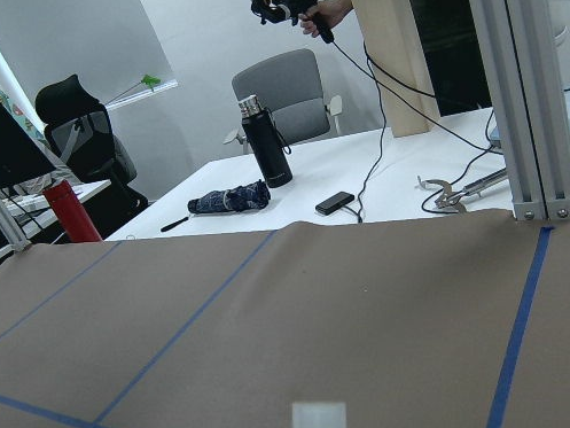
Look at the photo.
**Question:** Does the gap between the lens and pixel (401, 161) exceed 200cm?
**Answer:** No

